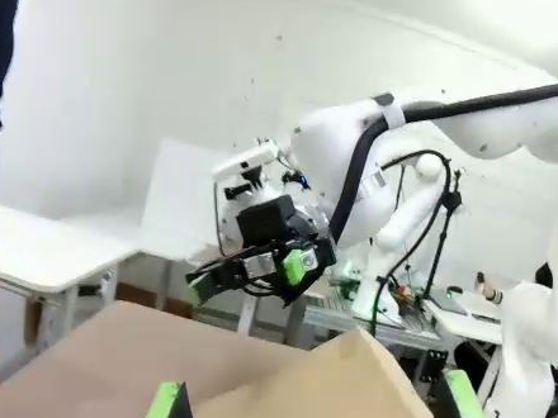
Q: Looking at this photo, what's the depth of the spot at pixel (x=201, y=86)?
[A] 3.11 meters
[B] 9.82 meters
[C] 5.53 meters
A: [A]
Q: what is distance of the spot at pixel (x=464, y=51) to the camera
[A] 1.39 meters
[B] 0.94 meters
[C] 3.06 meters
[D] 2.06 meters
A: [C]
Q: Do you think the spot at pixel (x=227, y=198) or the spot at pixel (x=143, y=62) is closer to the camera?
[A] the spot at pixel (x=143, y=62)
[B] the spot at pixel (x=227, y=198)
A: [B]
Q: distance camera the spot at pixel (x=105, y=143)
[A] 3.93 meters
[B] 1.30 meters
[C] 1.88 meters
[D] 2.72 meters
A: [D]
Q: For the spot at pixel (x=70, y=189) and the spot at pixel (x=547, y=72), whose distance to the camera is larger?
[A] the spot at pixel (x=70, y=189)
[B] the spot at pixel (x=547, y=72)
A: [B]
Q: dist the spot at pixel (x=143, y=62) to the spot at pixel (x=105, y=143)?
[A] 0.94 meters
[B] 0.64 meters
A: [B]
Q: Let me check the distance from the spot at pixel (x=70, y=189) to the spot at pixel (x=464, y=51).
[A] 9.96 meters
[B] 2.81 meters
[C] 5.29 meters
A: [B]
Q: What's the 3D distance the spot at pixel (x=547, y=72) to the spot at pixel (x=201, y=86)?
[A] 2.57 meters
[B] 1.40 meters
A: [A]
